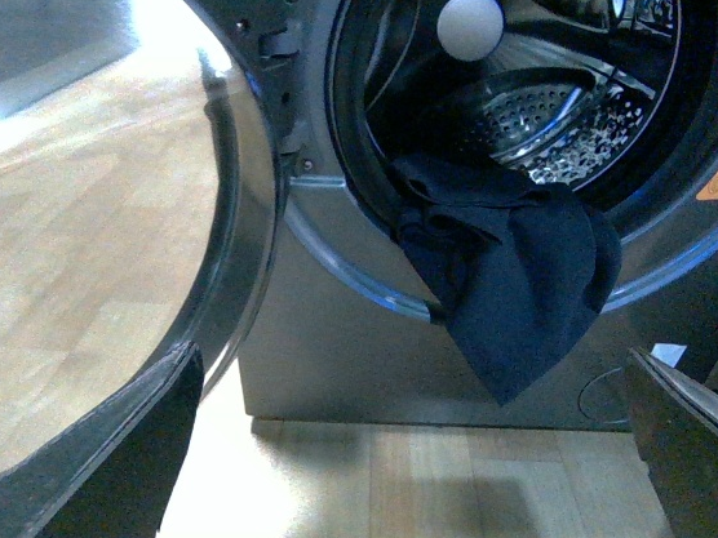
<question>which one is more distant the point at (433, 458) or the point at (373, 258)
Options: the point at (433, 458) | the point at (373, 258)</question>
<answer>the point at (433, 458)</answer>
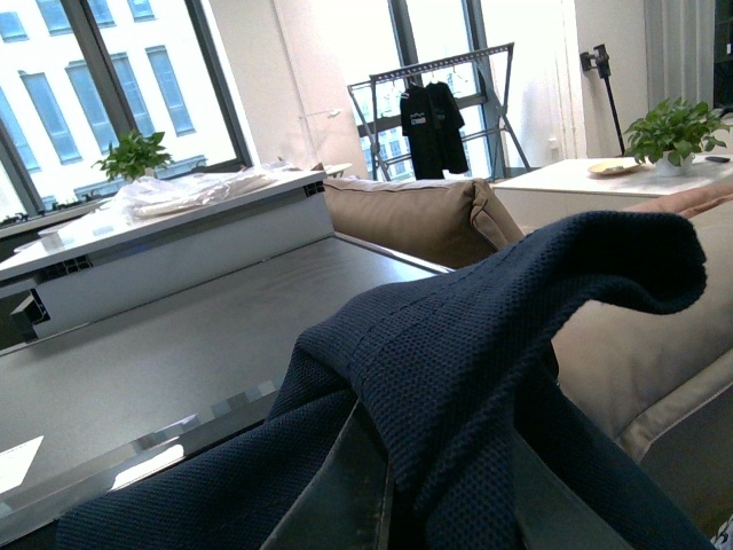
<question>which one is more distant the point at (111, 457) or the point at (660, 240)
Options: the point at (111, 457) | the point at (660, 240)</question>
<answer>the point at (111, 457)</answer>
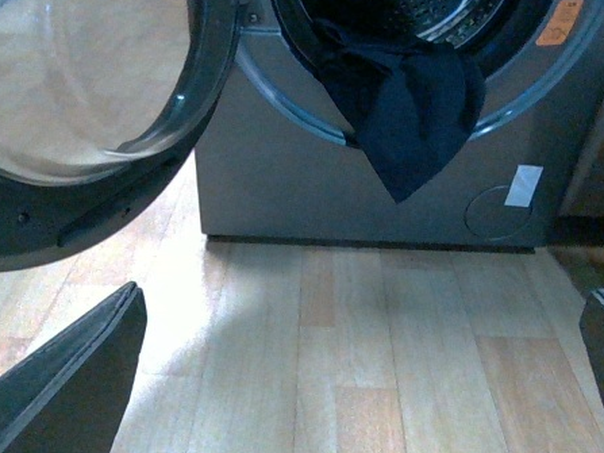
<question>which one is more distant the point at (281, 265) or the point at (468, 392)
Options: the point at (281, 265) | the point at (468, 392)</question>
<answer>the point at (281, 265)</answer>
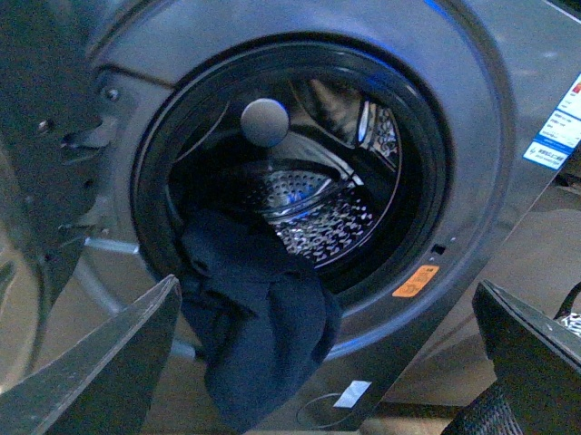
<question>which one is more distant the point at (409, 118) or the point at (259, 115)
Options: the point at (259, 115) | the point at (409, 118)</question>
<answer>the point at (259, 115)</answer>
